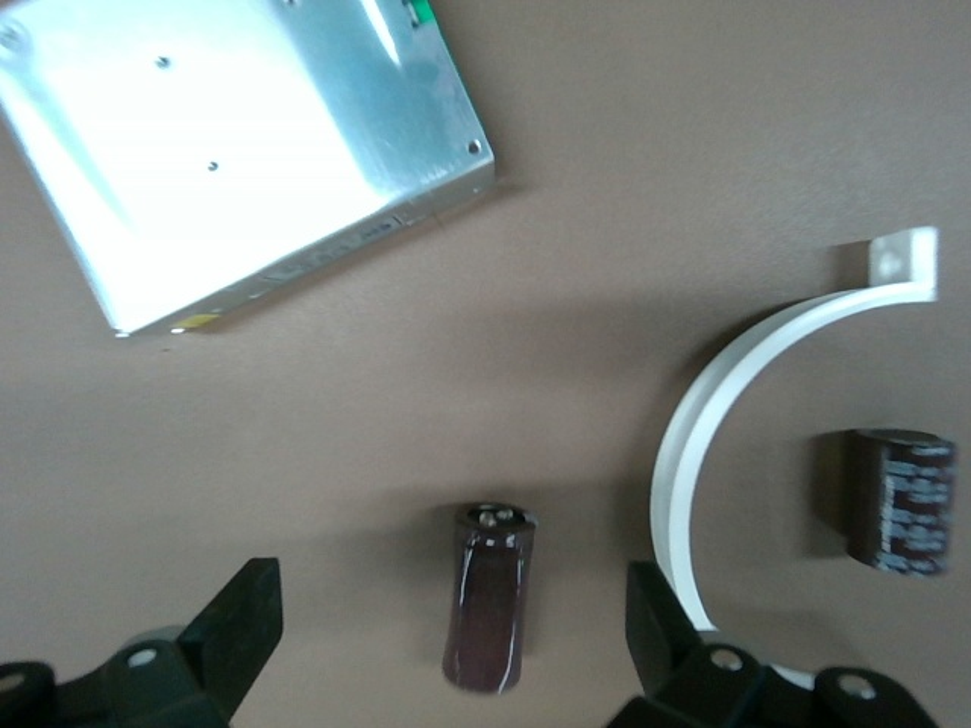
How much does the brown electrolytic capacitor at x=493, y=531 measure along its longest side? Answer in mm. approx. 66 millimeters
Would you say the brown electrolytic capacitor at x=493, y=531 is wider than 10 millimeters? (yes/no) yes
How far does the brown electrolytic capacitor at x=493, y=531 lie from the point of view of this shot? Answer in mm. approx. 202 millimeters
